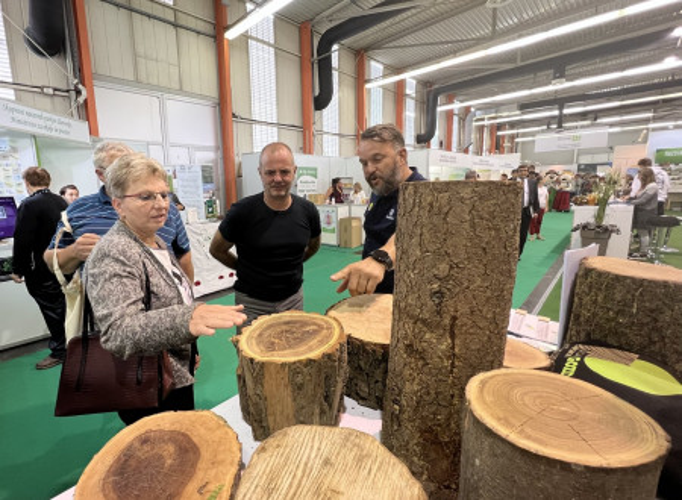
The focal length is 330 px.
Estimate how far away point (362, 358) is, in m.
1.03
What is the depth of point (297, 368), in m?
0.81
